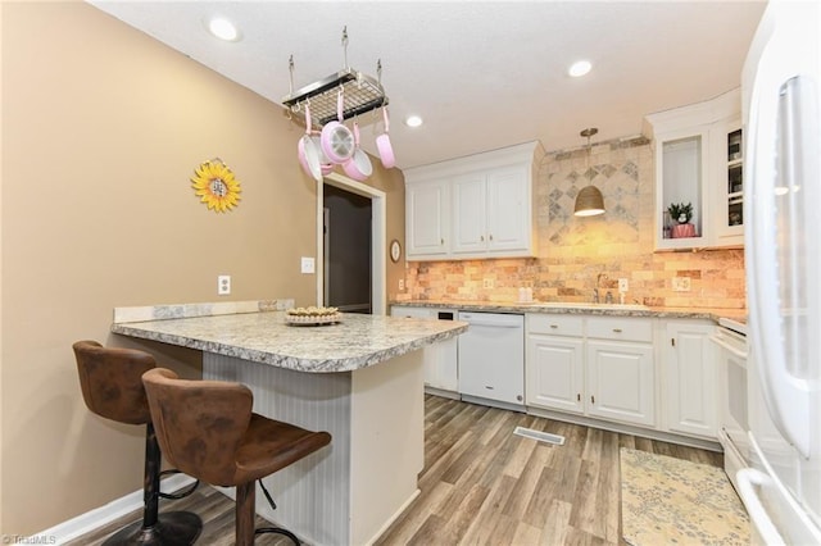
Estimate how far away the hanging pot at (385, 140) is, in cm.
162.8
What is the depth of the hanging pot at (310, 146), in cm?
165.9
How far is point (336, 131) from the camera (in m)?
1.496
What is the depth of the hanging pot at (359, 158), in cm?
170.0
